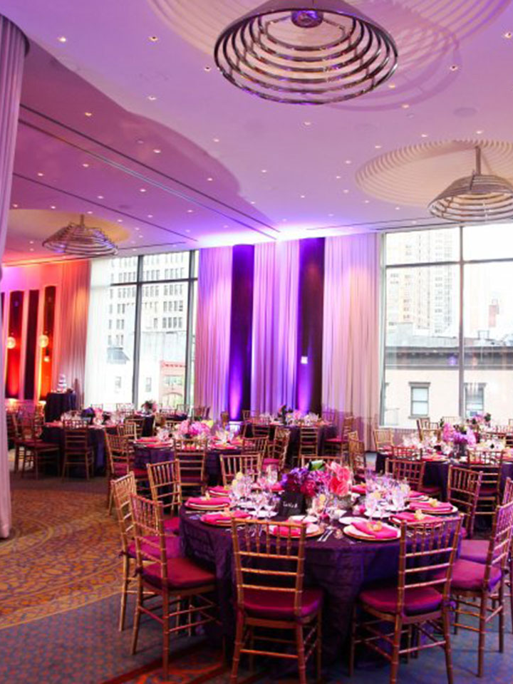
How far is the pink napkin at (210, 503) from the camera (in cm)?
440.2
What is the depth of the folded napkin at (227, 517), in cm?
393.0
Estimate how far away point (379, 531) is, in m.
3.770
